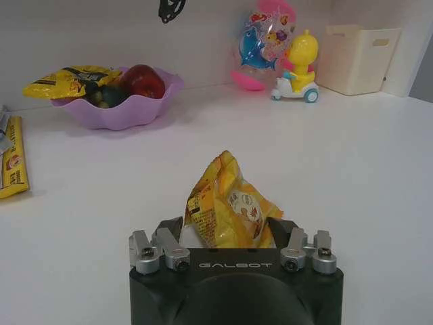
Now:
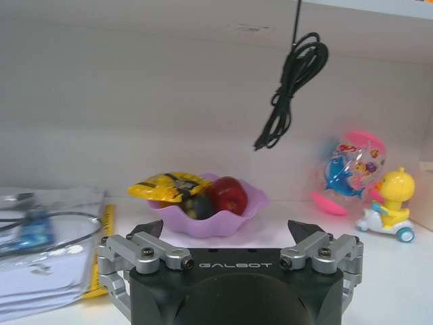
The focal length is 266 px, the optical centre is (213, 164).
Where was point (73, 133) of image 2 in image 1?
out of view
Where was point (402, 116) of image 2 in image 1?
out of view
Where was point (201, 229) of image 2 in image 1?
[117, 120]
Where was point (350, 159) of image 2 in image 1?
[263, 30]
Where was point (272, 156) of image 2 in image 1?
[186, 39]
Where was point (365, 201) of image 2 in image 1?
[278, 71]
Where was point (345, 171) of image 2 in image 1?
[259, 44]
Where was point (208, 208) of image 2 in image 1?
[120, 98]
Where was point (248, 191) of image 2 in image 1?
[164, 78]
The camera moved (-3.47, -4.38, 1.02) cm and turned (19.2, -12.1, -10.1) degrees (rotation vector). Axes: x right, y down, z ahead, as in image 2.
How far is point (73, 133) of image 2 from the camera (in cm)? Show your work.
In image 1: out of view, so can't triangulate
Estimated depth ~ 51.5 cm
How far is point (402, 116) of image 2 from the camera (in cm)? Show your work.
In image 1: out of view, so can't triangulate
Estimated depth ~ 59.8 cm
